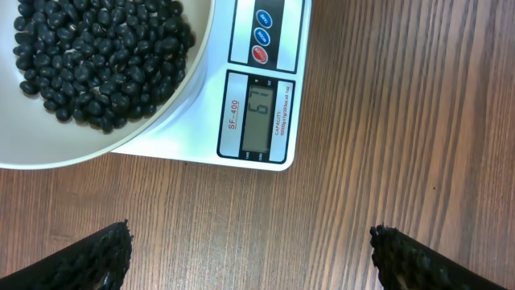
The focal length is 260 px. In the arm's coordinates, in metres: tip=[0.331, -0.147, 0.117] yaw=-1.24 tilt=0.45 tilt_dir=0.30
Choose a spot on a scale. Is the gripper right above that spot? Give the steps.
Scale: at (229, 127)
Going straight down, the gripper lands at: (255, 185)
Gap right in the image ≈ -0.021 m
Gap up in the image ≈ 0.047 m
Image right, in the arm's axes = (cos(yaw), sin(yaw)) = (cos(-1.24), sin(-1.24)) = (0.325, -0.946)
Image up, in the arm's axes = (-sin(yaw), cos(yaw)) = (0.946, 0.325)
Move = gap right * image right + gap up * image up = -0.021 * (0.325, -0.946) + 0.047 * (0.946, 0.325) = (0.038, 0.035) m
Goal = tip + move = (0.331, -0.147) + (0.038, 0.035) = (0.369, -0.112) m
Distance to move = sqrt(0.038^2 + 0.035^2) = 0.052 m
Lined up (within 0.02 m)? 0.052 >= 0.02, so no
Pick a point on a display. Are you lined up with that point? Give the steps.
Display: at (258, 119)
Going straight down, the gripper lands at: (255, 185)
Gap right in the image ≈ 0.002 m
Gap up in the image ≈ 0.054 m
Image right, in the arm's axes = (cos(yaw), sin(yaw)) = (cos(-1.24), sin(-1.24)) = (0.325, -0.946)
Image up, in the arm's axes = (-sin(yaw), cos(yaw)) = (0.946, 0.325)
Move = gap right * image right + gap up * image up = 0.002 * (0.325, -0.946) + 0.054 * (0.946, 0.325) = (0.052, 0.016) m
Goal = tip + move = (0.331, -0.147) + (0.052, 0.016) = (0.383, -0.131) m
Distance to move = sqrt(0.052^2 + 0.016^2) = 0.054 m
Lined up (within 0.02 m)? 0.054 >= 0.02, so no
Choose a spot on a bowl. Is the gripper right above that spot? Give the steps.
Bowl: at (43, 143)
Going straight down, the gripper lands at: (255, 185)
Gap right in the image ≈ -0.122 m
Gap up in the image ≈ 0.035 m
Image right, in the arm's axes = (cos(yaw), sin(yaw)) = (cos(-1.24), sin(-1.24)) = (0.325, -0.946)
Image up, in the arm's axes = (-sin(yaw), cos(yaw)) = (0.946, 0.325)
Move = gap right * image right + gap up * image up = -0.122 * (0.325, -0.946) + 0.035 * (0.946, 0.325) = (-0.007, 0.127) m
Goal = tip + move = (0.331, -0.147) + (-0.007, 0.127) = (0.324, -0.020) m
Distance to move = sqrt((-0.007)^2 + 0.127^2) = 0.127 m
Lined up (within 0.02 m)? 0.127 >= 0.02, so no
